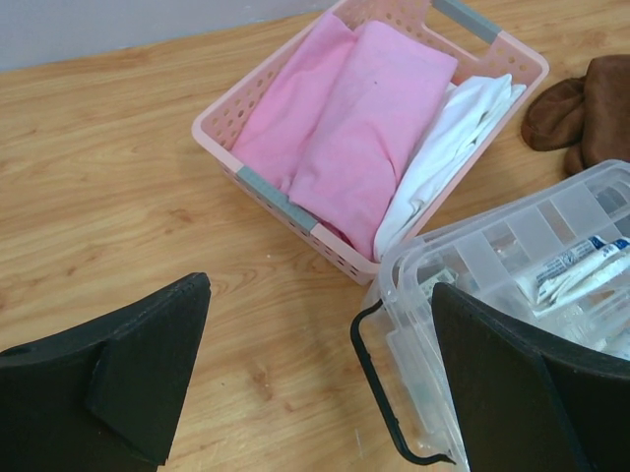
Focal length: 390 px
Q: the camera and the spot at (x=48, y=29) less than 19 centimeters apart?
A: no
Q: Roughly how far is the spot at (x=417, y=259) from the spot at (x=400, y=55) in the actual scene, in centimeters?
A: Best guess: 23.2 centimeters.
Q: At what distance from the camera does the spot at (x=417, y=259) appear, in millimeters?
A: It's 256 millimeters away.
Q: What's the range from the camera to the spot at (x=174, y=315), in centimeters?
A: The spot at (x=174, y=315) sits about 11.6 centimeters away.
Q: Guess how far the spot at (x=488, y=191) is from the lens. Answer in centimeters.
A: Close to 41.7 centimeters.
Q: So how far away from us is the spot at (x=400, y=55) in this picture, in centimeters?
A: 38.0 centimeters from the camera.
